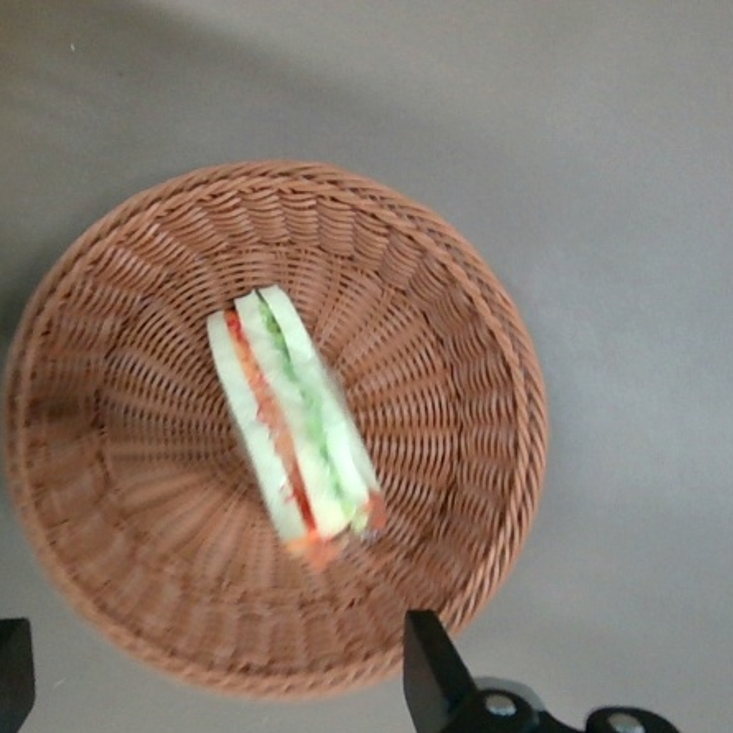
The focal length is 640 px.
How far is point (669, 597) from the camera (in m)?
0.403
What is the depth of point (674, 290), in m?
0.375
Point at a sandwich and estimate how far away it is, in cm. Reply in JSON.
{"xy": [294, 420], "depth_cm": 29.3}
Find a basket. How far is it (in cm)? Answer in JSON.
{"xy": [111, 494], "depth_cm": 39.2}
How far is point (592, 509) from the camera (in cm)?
39.6
